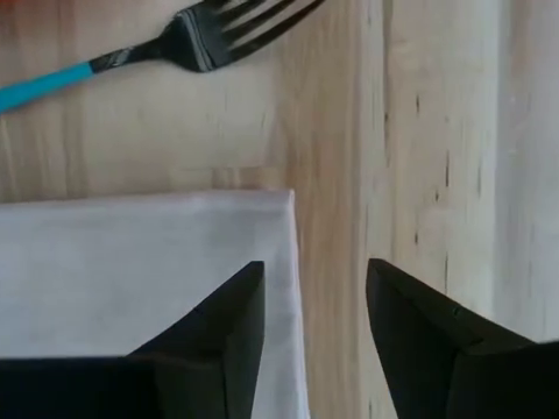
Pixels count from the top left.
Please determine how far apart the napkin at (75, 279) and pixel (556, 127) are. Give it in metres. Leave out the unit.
0.213
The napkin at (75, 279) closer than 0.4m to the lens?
yep
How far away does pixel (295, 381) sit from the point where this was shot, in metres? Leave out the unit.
0.164
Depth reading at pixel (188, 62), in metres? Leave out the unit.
0.149
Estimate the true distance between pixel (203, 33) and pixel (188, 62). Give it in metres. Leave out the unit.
0.013
